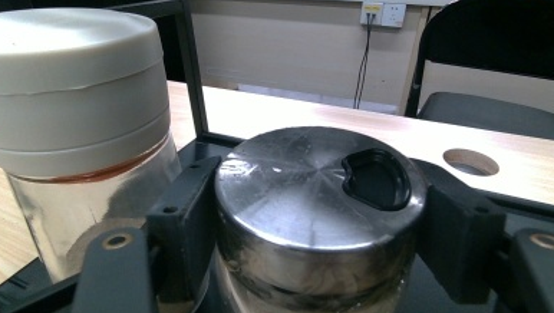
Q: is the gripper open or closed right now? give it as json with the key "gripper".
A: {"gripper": "open"}
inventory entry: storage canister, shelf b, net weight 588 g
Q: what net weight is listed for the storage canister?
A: 588 g
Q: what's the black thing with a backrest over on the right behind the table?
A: it's a black chair.
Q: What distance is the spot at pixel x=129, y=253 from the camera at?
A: Close to 0.062 m.
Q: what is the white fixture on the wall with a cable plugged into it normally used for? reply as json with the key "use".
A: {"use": "supplying electrical power to plugged-in devices"}
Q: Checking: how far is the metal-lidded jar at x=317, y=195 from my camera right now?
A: 0.073 m, roughly.
